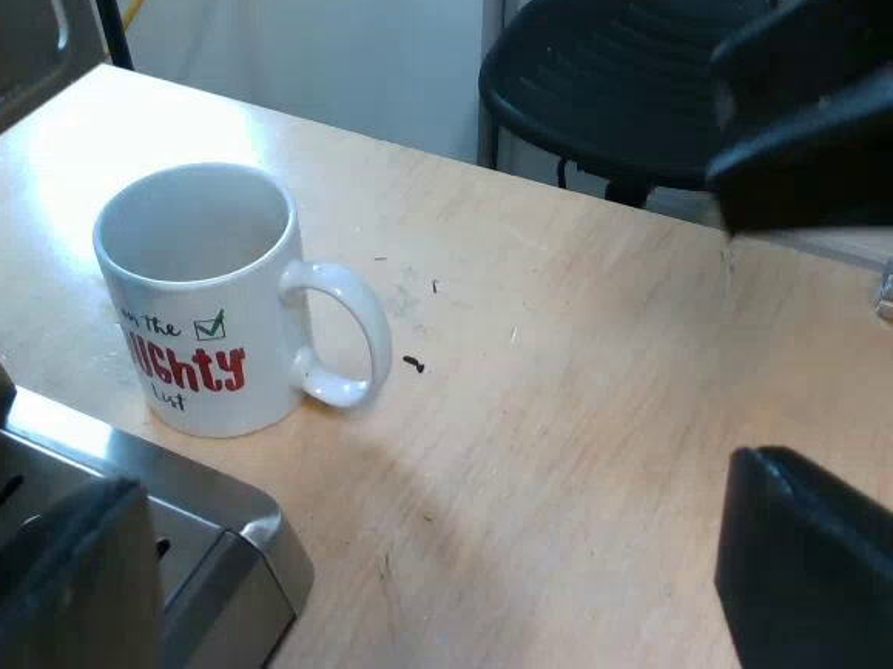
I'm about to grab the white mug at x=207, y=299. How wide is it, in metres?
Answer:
Around 0.092 metres across.
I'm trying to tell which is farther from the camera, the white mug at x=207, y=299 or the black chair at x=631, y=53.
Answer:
The black chair is deeper.
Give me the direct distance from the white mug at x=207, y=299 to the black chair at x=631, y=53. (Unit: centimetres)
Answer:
That's roughly 74.5 centimetres.
